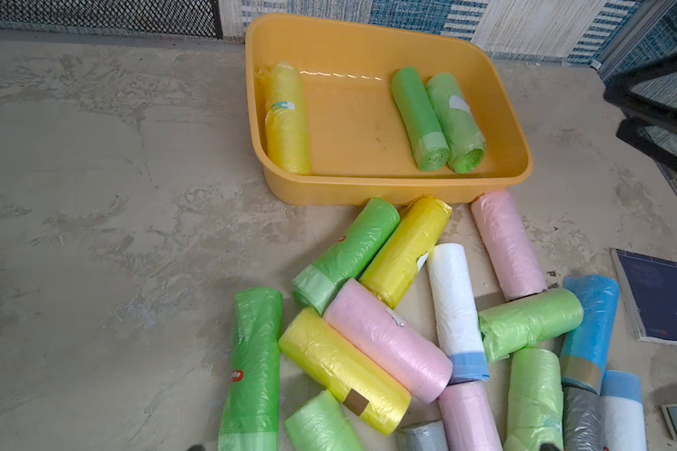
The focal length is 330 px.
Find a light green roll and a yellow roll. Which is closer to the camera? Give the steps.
Light green roll: at (427, 139), depth ≈ 43.1 cm
Yellow roll: at (374, 396), depth ≈ 29.7 cm
Depths: 29.7 < 43.1
Closer: yellow roll
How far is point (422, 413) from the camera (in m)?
0.34
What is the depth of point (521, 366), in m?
0.36
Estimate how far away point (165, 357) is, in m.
0.30
